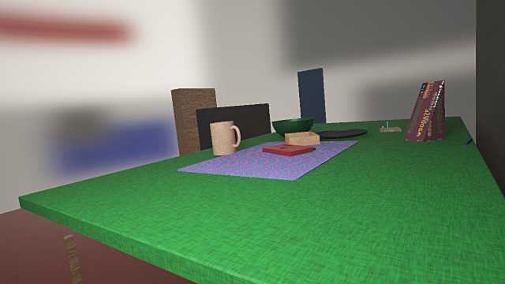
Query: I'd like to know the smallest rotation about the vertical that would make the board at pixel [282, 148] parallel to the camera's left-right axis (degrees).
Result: about 60 degrees
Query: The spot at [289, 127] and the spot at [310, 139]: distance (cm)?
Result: about 23.0 cm
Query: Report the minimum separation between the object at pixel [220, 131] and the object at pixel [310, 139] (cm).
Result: about 16.1 cm
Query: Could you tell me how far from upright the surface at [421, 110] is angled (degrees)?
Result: about 25 degrees
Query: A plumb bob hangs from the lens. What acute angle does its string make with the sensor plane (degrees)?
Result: about 7 degrees
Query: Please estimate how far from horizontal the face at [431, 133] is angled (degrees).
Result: about 90 degrees
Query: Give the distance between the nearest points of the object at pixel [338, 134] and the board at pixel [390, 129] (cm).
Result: about 5.7 cm
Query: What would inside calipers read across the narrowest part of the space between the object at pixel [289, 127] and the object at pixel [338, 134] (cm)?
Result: about 3.4 cm
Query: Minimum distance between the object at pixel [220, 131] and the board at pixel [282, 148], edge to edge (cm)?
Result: about 7.2 cm
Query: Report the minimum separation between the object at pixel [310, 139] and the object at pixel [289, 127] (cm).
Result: about 6.7 cm
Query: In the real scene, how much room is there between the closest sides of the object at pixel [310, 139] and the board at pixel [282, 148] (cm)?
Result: about 2.0 cm
